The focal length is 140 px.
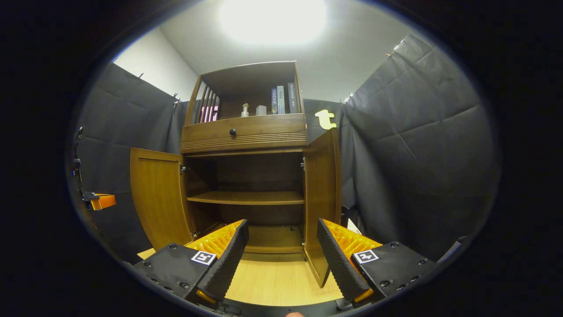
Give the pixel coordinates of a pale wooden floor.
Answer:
(272, 282)

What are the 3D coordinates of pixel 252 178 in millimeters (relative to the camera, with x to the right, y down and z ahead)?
(-184, 116, 833)

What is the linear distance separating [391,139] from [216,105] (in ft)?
4.044

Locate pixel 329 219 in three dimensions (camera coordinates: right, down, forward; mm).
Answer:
(99, 140, 264)

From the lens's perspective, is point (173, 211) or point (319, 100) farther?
point (319, 100)

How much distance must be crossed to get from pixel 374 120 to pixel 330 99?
85.5cm

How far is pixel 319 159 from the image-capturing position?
12.98 inches

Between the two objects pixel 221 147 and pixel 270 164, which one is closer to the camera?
pixel 221 147

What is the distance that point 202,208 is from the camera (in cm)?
62.6

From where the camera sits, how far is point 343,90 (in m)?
1.507

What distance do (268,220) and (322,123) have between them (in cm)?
112.5

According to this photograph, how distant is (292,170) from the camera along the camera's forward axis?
2.706ft

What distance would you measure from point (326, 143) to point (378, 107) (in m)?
0.879

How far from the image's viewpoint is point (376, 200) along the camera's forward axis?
84.2cm

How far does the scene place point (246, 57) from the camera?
1560 mm

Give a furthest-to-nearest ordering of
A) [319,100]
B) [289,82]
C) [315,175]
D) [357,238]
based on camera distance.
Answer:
1. [319,100]
2. [289,82]
3. [315,175]
4. [357,238]

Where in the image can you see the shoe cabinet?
(246, 136)

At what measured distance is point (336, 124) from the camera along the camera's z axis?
1347mm
